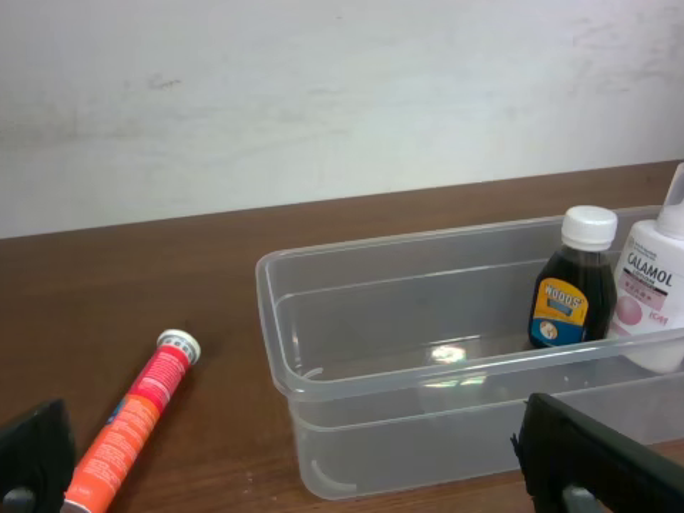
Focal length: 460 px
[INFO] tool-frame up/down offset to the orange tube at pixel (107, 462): down: 0.149 metres
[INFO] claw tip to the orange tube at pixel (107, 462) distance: 0.218 metres
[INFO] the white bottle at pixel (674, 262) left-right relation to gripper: right
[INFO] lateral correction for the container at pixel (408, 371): right
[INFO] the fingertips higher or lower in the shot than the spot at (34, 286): lower
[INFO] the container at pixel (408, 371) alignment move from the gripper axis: right: 0.050 metres; down: 0.068 metres
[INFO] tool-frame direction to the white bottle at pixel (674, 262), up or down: down
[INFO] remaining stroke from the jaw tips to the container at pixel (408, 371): 0.098 metres
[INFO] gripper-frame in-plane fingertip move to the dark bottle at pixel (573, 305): right: 0.189 metres; down: 0.097 metres
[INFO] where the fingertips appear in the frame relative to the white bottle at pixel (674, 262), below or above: below
